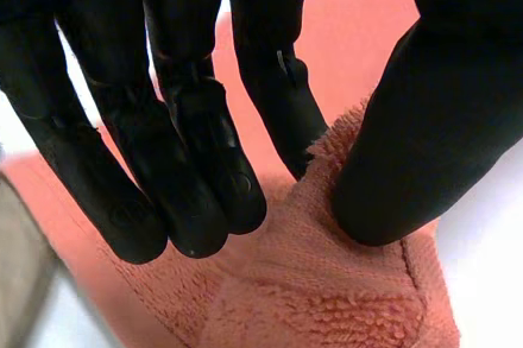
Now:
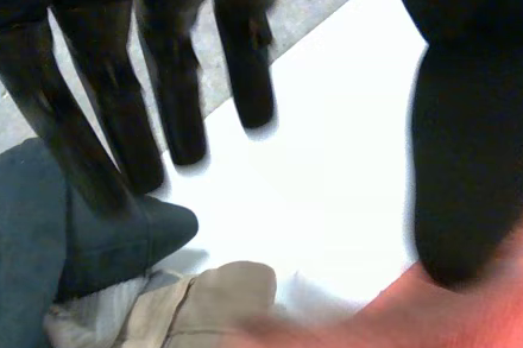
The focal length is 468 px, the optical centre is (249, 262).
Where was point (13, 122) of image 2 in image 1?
out of view
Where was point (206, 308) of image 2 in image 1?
[4, 191]
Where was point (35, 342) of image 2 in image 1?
out of view
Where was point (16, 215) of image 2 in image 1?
out of view
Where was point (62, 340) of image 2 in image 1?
out of view
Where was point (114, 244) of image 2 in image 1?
out of view
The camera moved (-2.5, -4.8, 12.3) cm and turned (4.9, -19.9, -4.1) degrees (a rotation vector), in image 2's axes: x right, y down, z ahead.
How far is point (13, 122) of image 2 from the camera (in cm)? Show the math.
Same point in image 1: out of view, so can't triangulate
Estimated depth ≈ 48.0 cm
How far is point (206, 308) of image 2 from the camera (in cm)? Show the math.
Same point in image 1: (4, 191)
Lens distortion: small
Corrected for the turn = (4, 191) rotated by (-4.9, 19.9, 4.1) degrees = (190, 227)
Disparity in y = 227 - 308 = -81 px
Pixels from centre = 227 - 262 = -35 px
Depth = (focal length × move down - pixels from centre × move ahead) / disparity = (468 × (-4.8) - (-35) × 12.3) / (-81) = (-2246.4 - (-430.5)) / (-81) = -1815.9 / (-81) = 22.4 cm
